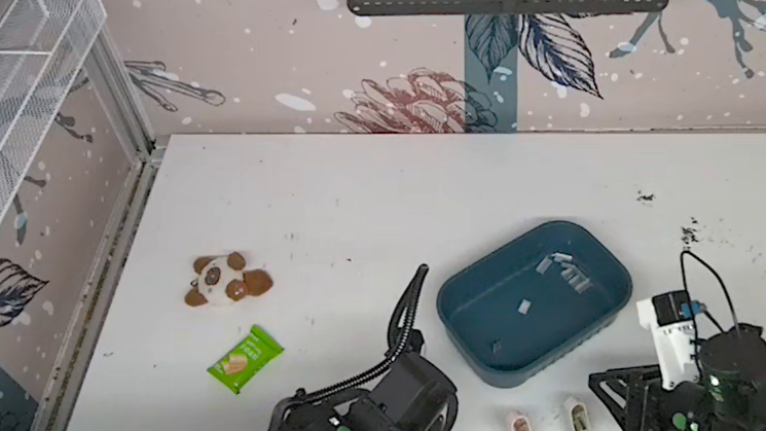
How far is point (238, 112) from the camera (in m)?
1.240
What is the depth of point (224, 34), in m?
1.136
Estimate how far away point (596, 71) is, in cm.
119.6
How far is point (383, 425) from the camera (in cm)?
66.4
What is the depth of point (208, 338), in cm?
100.7
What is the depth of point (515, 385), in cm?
93.8
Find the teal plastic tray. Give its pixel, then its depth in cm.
(542, 293), 104.1 cm
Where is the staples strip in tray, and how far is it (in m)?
(564, 263), 1.063 m
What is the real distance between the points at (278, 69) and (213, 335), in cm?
42.7
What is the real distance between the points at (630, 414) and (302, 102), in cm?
75.1
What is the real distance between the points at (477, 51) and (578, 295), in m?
0.409
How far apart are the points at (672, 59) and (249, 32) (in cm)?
65.6
